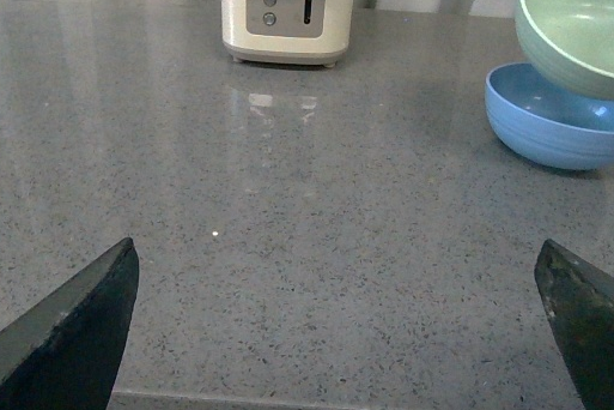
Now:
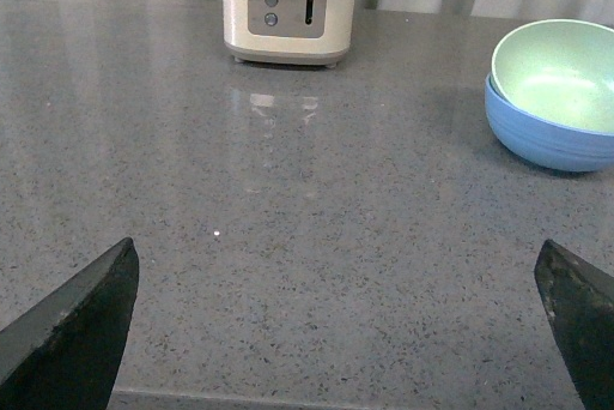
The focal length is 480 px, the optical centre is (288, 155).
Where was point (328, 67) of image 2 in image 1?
[327, 67]
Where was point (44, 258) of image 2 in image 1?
[42, 259]
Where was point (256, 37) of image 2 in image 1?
[255, 37]
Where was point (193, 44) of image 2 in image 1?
[191, 44]
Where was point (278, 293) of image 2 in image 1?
[276, 293]
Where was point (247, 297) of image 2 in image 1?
[245, 298]
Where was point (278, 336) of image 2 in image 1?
[276, 337]
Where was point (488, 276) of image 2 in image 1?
[488, 276]
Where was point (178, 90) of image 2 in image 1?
[177, 90]
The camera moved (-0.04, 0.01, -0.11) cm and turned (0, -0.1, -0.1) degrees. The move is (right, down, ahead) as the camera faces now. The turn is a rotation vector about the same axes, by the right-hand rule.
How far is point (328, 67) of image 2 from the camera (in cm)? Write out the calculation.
Match in image 1: (327, 67)
Lens distortion: small
Corrected for the turn = (327, 67) rotated by (0, 0.1, 0.1) degrees = (328, 67)
Parallax in x = 328 - 328 = 0 px, too small to triangulate
Depth by eye ~ 58.3 cm
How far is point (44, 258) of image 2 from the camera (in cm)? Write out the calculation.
Match in image 1: (42, 259)
Lens distortion: small
Corrected for the turn = (42, 259) rotated by (0, 0.1, 0.1) degrees = (43, 258)
Parallax in x = 43 - 44 = -1 px, too small to triangulate
Depth by eye ~ 29.8 cm
